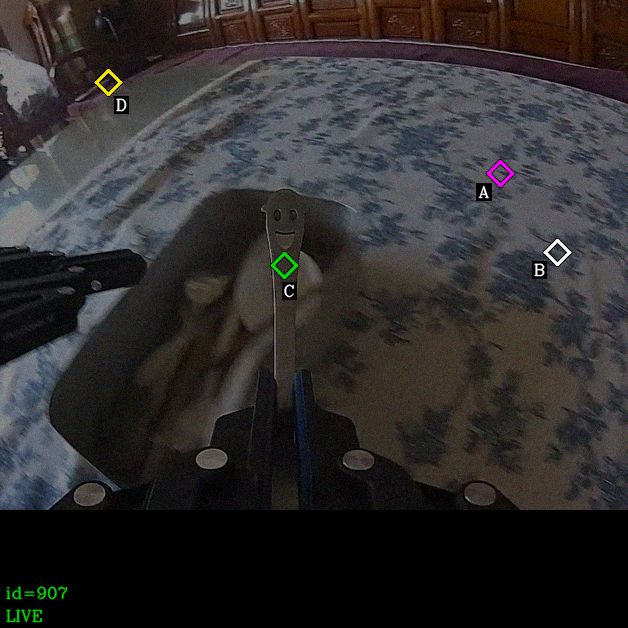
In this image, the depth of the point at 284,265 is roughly 134 millimetres.
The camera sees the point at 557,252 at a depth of 263 millimetres.
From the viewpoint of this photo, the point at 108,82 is 1443 millimetres away.
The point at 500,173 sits 343 millimetres from the camera.
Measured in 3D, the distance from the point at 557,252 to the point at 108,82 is 1776 millimetres.
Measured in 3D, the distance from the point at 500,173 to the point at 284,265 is 295 millimetres.
